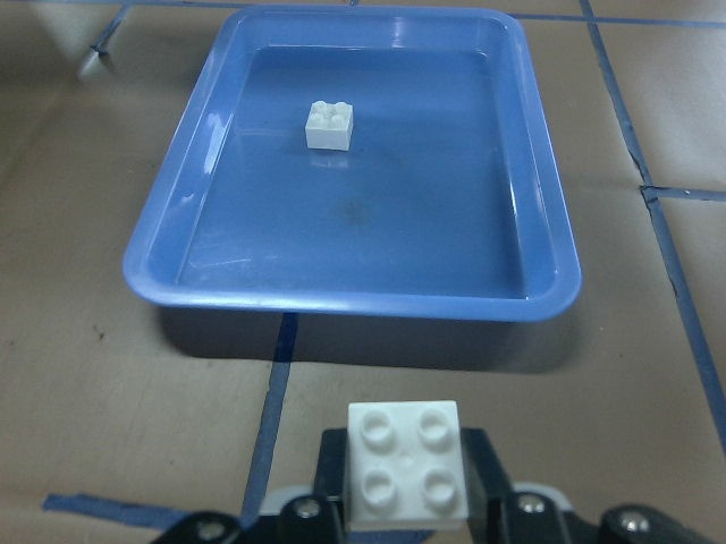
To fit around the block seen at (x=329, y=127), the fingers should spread 3.4 centimeters.
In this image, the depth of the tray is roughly 36.4 centimeters.
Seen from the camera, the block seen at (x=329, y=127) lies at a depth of 39.6 centimeters.
